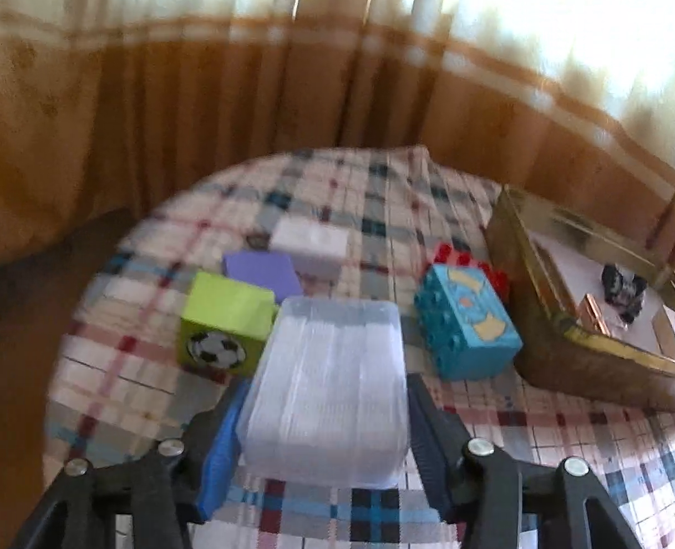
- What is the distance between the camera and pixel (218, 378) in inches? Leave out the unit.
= 5.6
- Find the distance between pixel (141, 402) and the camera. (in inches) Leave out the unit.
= 4.7
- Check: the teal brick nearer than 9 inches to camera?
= yes
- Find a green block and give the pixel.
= (225, 327)
